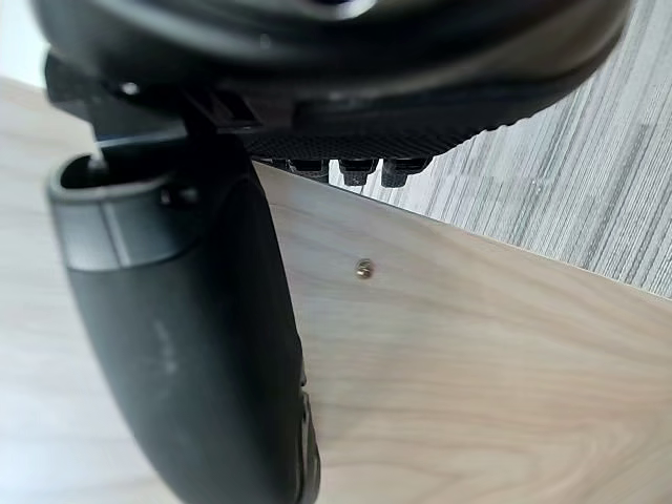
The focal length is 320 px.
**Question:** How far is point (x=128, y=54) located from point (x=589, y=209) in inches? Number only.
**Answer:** 33.1

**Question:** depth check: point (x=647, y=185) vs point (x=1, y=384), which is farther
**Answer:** point (x=647, y=185)

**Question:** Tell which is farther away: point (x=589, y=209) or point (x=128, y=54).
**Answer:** point (x=589, y=209)

